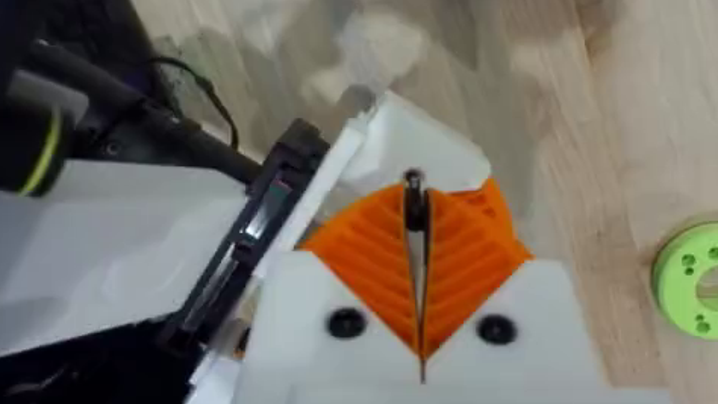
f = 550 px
Depth reading at pixel (312, 77)? Answer: 0.394m
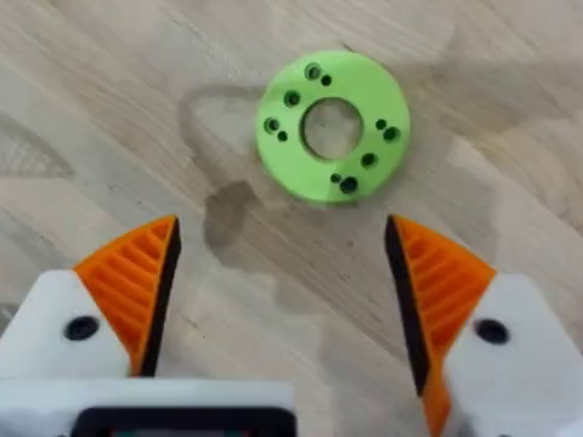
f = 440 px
Depth reading at the bright green disc at (332, 121)? Answer: 0.275m
